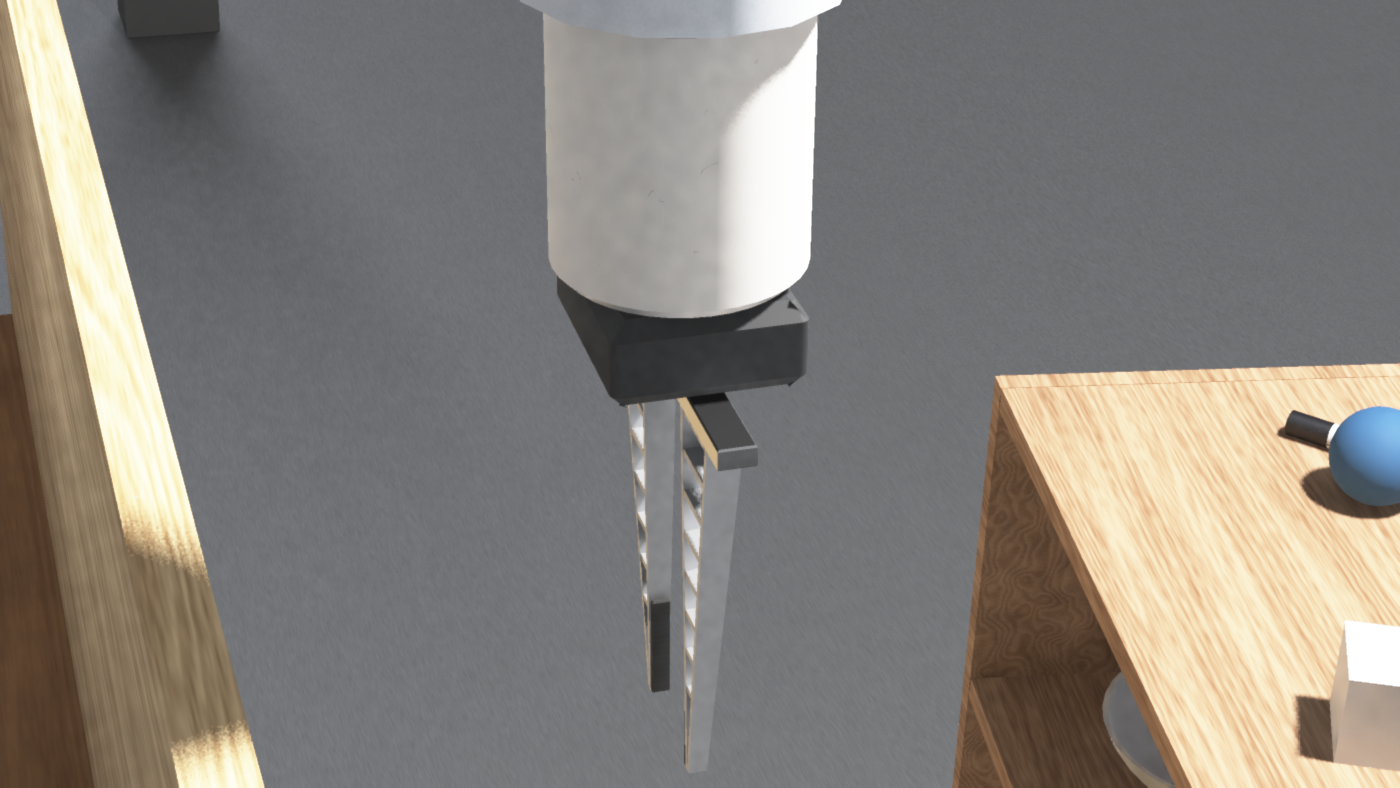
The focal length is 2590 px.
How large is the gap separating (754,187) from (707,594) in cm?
11.4

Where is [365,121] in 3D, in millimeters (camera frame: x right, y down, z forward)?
(-495, -403, 3826)

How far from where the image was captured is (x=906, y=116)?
3.919 metres

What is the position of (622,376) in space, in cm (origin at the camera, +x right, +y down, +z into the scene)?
(-1.9, -0.4, 63.7)

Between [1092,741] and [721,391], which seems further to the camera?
[1092,741]

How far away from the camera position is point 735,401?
312.1cm

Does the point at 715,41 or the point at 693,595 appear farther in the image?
the point at 693,595

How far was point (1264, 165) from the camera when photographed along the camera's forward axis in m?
3.806

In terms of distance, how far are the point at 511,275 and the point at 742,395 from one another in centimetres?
42.8

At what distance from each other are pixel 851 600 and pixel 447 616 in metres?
0.428

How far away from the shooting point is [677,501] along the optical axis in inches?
114.69

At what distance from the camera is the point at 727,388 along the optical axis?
0.649 meters

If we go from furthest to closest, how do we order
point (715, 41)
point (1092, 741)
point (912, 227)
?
point (912, 227) > point (1092, 741) > point (715, 41)

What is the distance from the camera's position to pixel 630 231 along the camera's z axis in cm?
62.3

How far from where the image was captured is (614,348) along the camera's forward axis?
0.633 m

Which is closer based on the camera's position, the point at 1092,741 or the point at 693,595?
the point at 693,595

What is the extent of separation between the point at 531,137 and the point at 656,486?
122.70 inches

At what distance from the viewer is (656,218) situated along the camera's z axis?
24.39 inches

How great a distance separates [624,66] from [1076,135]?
334.2 cm

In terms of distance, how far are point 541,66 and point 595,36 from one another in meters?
3.472

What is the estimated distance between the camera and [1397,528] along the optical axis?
4.427 feet

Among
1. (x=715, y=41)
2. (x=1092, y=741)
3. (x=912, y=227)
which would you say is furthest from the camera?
(x=912, y=227)

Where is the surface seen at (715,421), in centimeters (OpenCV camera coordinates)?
(0.4, 0.7, 63.9)
